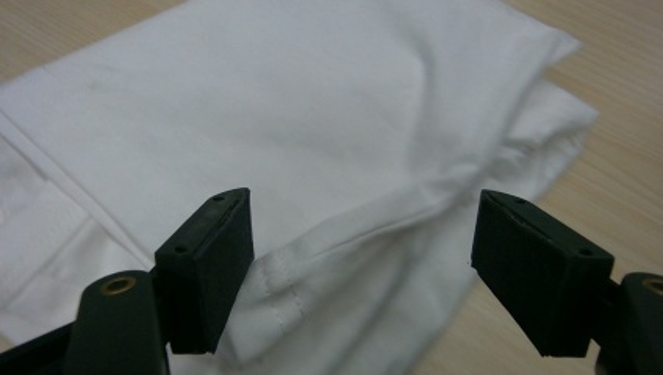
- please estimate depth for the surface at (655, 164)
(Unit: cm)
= 19.6
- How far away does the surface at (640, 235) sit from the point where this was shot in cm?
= 17.5
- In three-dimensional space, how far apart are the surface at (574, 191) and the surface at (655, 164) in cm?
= 6.0
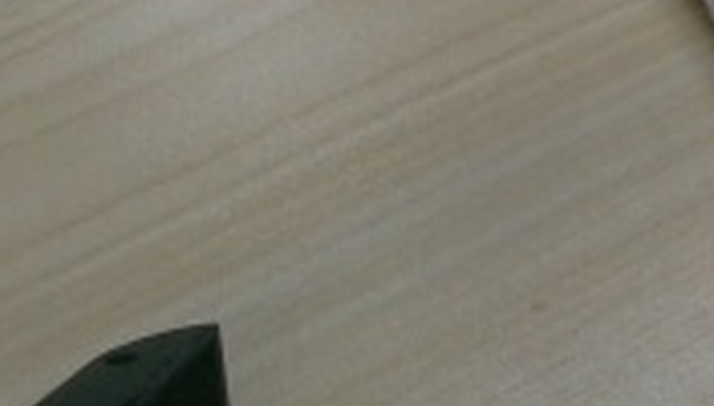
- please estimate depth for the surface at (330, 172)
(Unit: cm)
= 13.4
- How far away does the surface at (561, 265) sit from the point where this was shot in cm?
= 11.6
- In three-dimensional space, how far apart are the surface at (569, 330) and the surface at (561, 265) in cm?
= 1.0
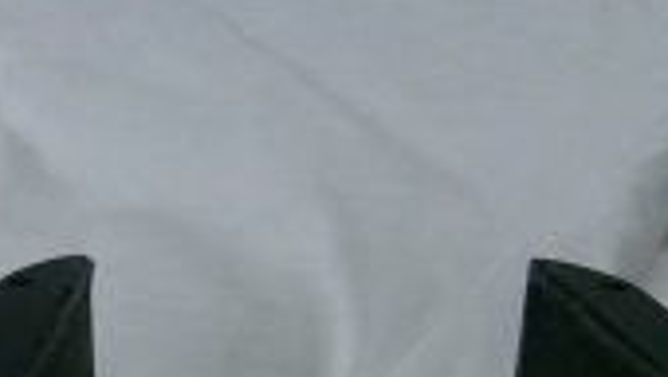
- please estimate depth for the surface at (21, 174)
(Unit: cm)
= 22.0
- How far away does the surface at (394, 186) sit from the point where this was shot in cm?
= 20.2
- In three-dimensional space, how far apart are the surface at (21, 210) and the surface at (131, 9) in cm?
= 8.6
